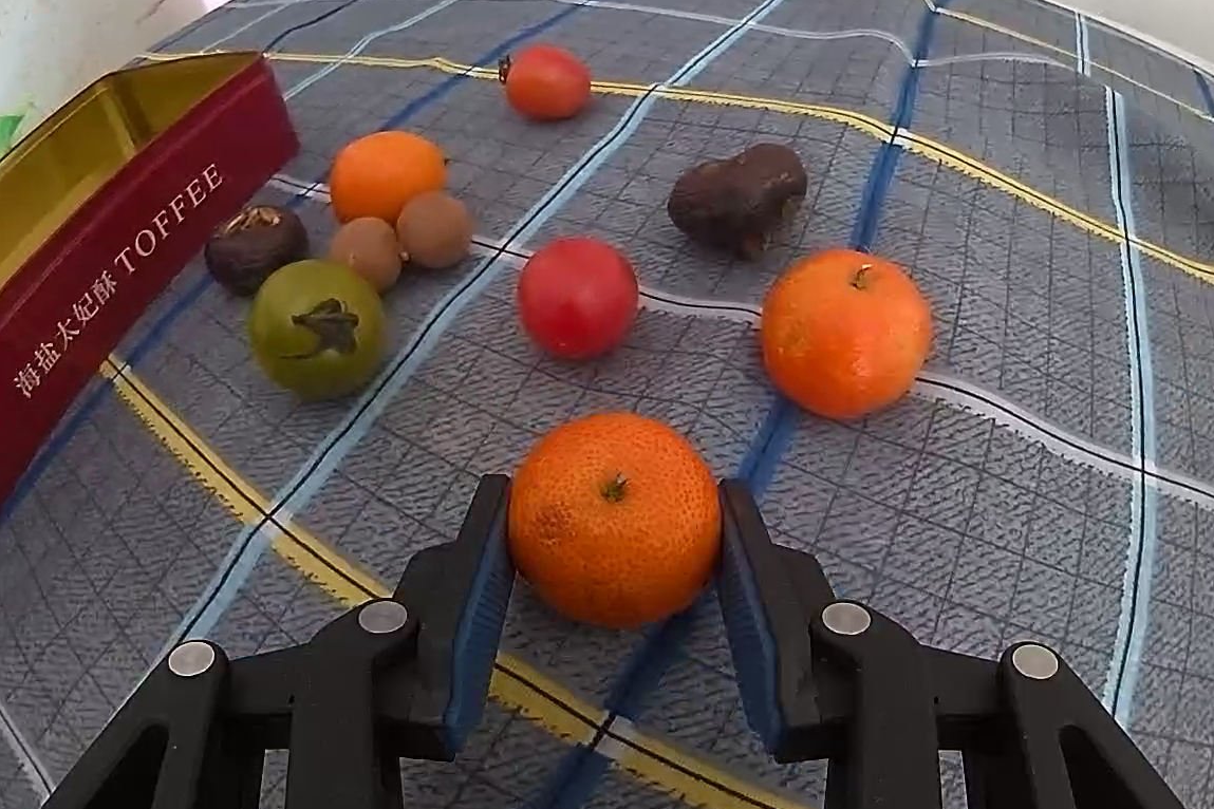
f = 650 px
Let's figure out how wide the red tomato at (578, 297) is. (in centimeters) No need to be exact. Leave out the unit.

3

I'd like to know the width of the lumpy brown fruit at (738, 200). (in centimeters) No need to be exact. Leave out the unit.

4

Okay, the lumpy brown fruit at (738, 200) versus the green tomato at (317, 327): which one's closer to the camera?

green tomato

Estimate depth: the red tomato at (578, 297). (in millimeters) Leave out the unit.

157

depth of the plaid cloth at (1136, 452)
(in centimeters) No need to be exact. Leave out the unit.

13

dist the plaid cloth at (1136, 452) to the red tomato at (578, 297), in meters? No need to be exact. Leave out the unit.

0.16

